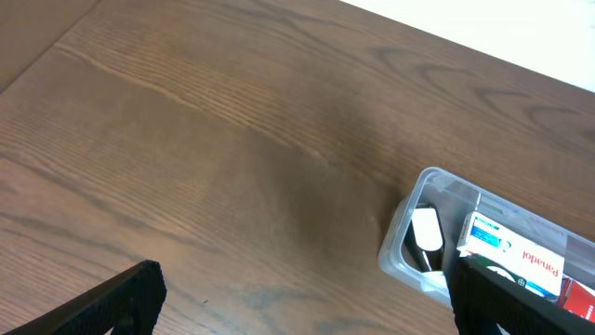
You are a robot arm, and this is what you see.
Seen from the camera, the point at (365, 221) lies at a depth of 17 inches.
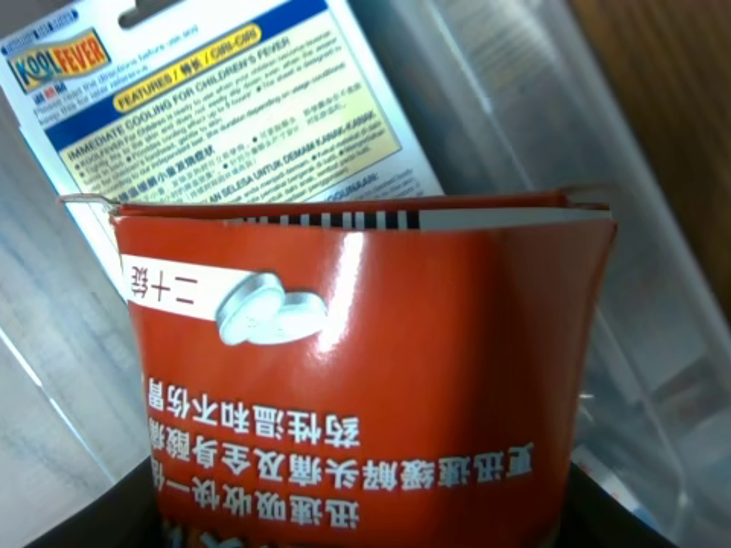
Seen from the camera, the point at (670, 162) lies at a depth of 8 inches.
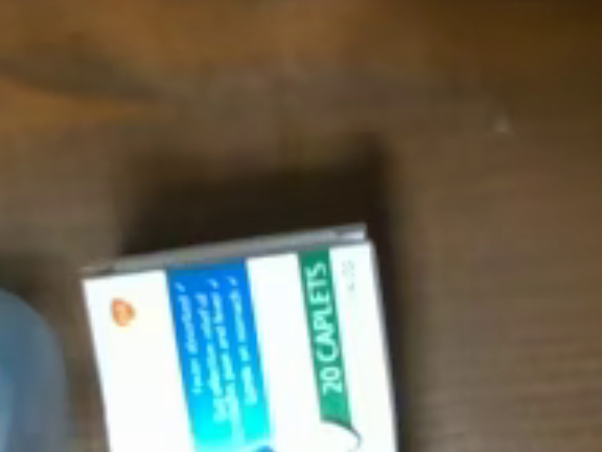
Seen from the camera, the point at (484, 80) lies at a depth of 8 inches.
